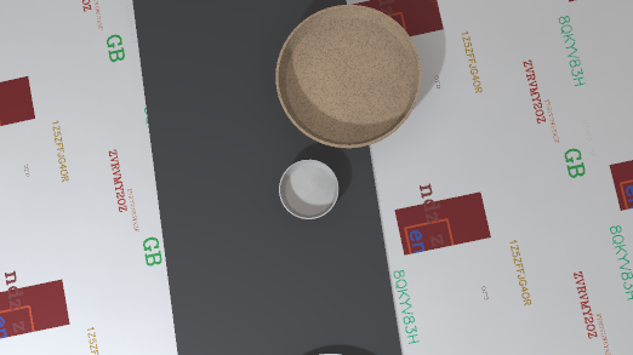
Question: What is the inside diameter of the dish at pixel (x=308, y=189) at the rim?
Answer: approximately 0.057 m

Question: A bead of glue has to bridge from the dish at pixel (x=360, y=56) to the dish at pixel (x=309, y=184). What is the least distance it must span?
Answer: approximately 0.018 m

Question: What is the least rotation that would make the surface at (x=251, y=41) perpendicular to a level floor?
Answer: approximately 90°

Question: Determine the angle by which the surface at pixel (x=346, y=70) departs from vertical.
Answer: approximately 90°

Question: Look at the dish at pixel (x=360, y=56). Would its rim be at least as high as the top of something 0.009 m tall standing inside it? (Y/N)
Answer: Y

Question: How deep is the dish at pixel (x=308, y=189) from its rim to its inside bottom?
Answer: approximately 0.013 m

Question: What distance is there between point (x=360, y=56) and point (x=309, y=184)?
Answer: approximately 0.139 m

